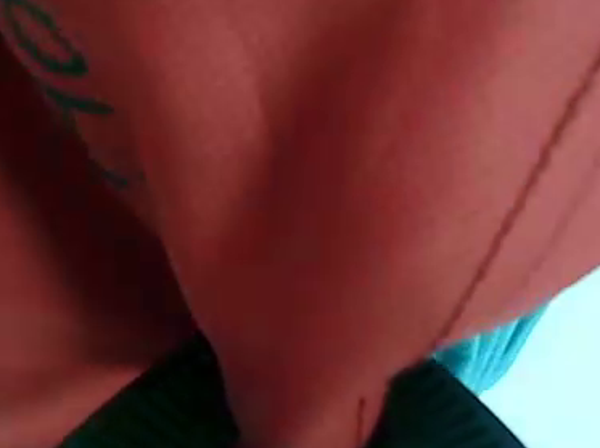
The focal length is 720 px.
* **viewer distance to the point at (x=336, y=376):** 10 cm
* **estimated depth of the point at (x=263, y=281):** 10 cm
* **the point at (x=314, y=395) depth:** 10 cm
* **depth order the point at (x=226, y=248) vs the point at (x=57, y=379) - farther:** the point at (x=57, y=379)
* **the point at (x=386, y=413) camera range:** 10 cm
